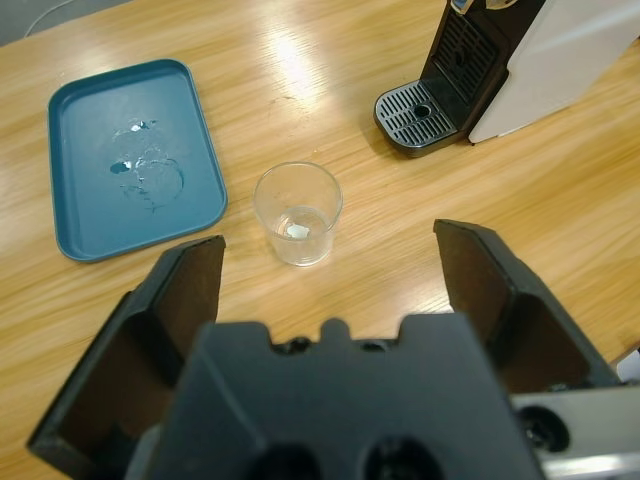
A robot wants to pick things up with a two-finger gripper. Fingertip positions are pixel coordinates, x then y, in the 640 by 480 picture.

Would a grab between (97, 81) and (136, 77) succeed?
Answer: No

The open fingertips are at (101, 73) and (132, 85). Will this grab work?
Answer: No

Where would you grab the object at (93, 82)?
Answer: [[45, 178], [71, 170]]

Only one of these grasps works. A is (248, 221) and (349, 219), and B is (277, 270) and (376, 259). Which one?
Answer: A

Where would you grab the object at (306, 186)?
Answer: [[248, 217], [348, 209]]

